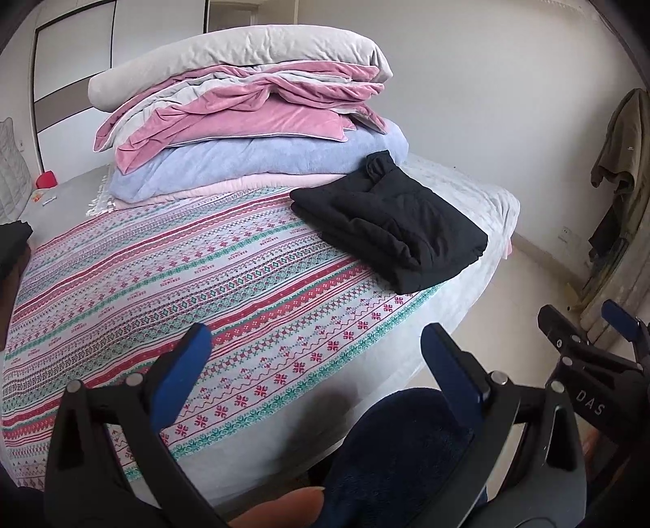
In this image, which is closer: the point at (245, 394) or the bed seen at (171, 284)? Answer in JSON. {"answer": "point at (245, 394)"}
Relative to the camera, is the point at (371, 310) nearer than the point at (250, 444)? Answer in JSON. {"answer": false}
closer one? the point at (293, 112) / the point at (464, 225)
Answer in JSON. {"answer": "point at (464, 225)"}
